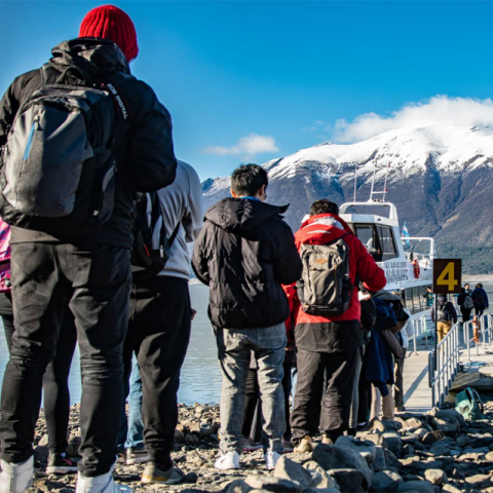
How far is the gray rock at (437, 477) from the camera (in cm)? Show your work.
Edges: (424, 476), (447, 476)
Physical span: about 12.1 cm
Span in the image = 447 - 424 = 23 px
Focal length: about 680 px
Distance = focal length * physical span / span in the image = 680 * 12.1 / 23 = 357.7 cm
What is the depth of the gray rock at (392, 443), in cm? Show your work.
Edges: (395, 432), (395, 454)
Physical span: about 15.1 cm
Span in the image = 454 - 432 = 22 px
Distance = focal length * physical span / span in the image = 680 * 15.1 / 22 = 466.7 cm
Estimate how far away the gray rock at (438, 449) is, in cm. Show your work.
Edges: (429, 449), (450, 449)
Physical span: about 15.5 cm
Span in the image = 450 - 429 = 21 px
Distance = focal length * physical span / span in the image = 680 * 15.5 / 21 = 501.9 cm
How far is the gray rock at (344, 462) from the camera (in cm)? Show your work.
Edges: (321, 443), (365, 491)
Physical span: about 31.6 cm
Span in the image = sqrt((365 - 321)^2 + (491 - 443)^2) = 65 px
Distance = focal length * physical span / span in the image = 680 * 31.6 / 65 = 330.6 cm
